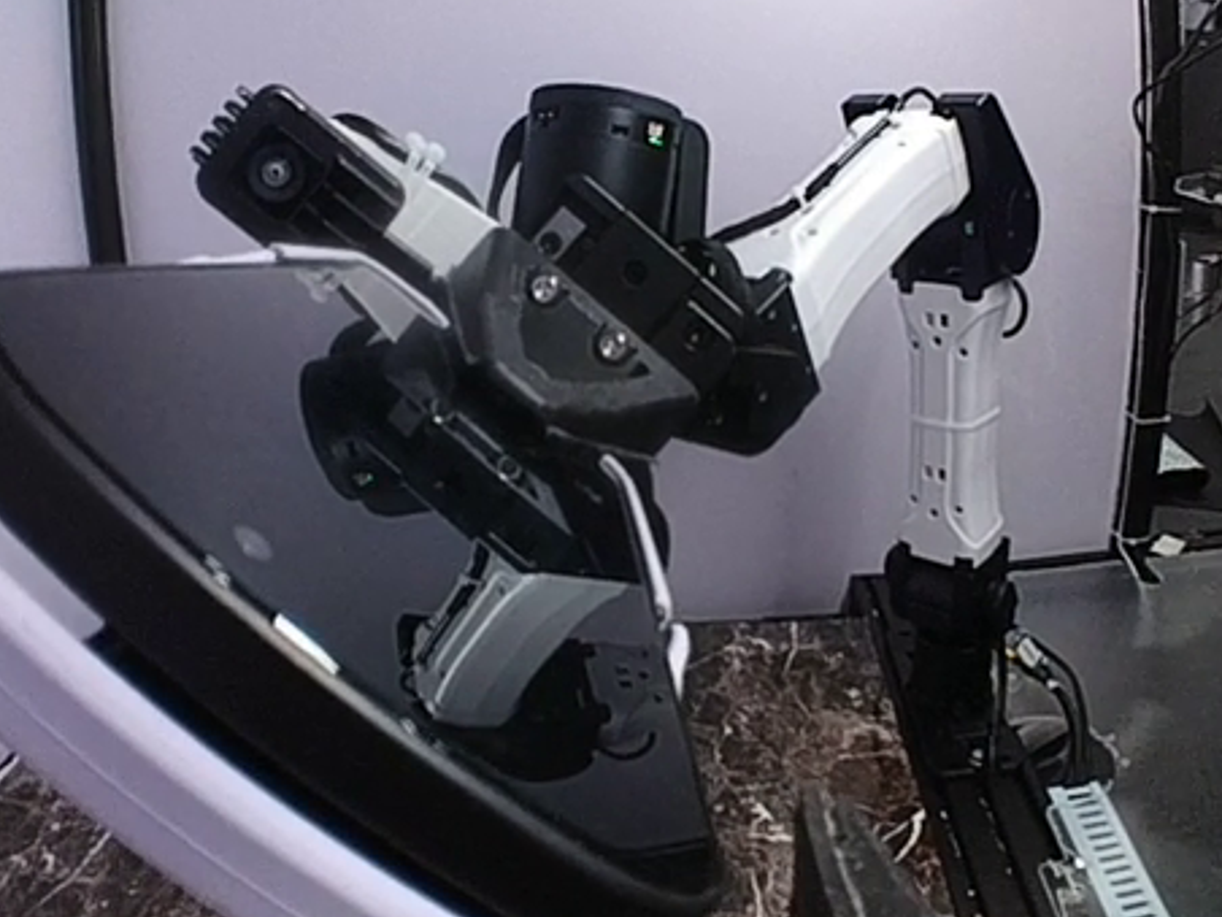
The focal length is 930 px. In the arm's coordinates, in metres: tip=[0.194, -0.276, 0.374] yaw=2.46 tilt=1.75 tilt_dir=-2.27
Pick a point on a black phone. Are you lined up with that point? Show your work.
Black phone: pixel (120, 415)
Going straight down, the gripper lands: below the image
Gap right in the image ~ -0.036 m
Gap up in the image ~ -0.021 m, ignoring height (the point only appears above the landing spot because of the viewpoint)
Image right, in the arm's axes = (cos(yaw), sin(yaw)) = (cos(2.46), sin(2.46)) = (-0.777, 0.630)
Image up, in the arm's axes = (-sin(yaw), cos(yaw)) = (-0.630, -0.777)
Move = gap right * image right + gap up * image up = -0.036 * (-0.777, 0.630) + (-0.021) * (-0.630, -0.777) = (0.041, -0.006) m
Goal = tip + move = (0.194, -0.276) + (0.041, -0.006) = (0.235, -0.282) m
Distance to move = sqrt(0.041**2 + (-0.006)**2) = 0.041 m
Lined up (within 0.02 m)? 0.041 >= 0.02, so no
